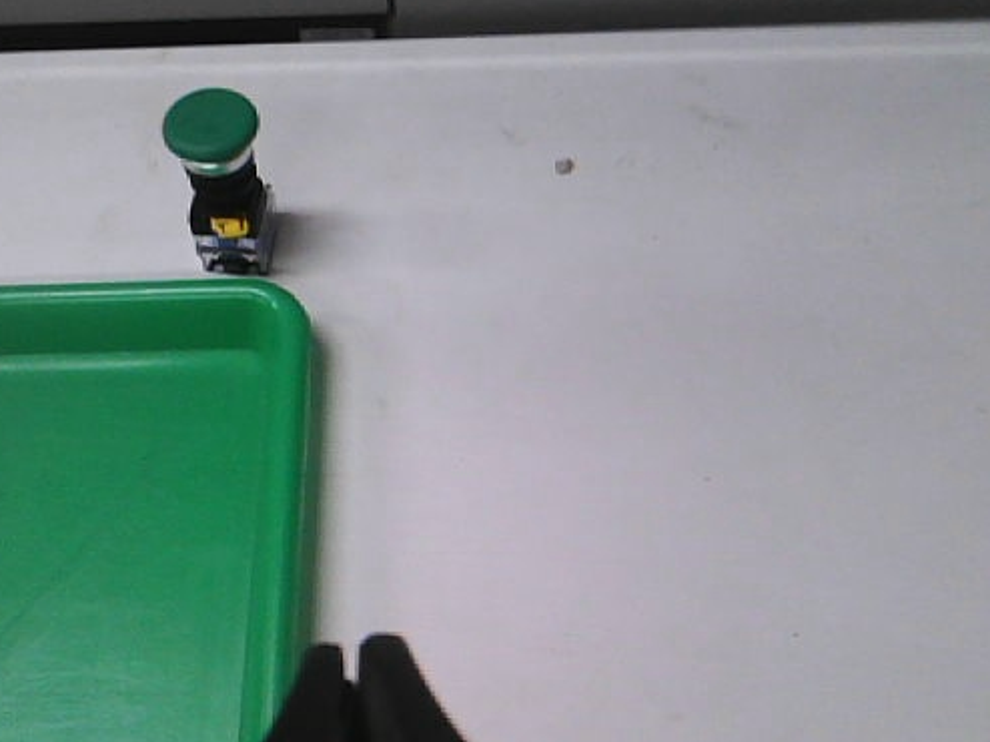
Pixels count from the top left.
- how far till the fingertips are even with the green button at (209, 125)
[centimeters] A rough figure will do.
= 31
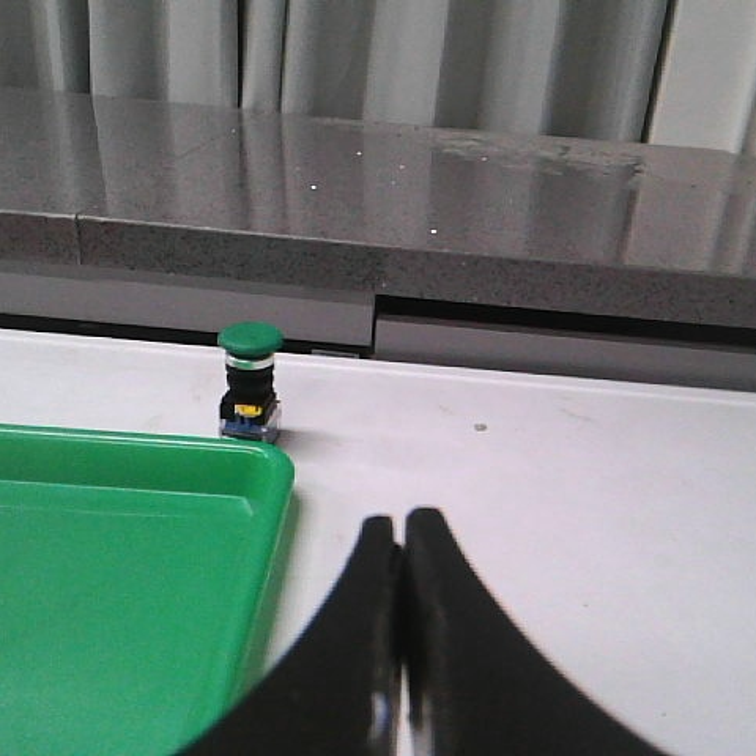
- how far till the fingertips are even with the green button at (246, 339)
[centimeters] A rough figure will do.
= 34
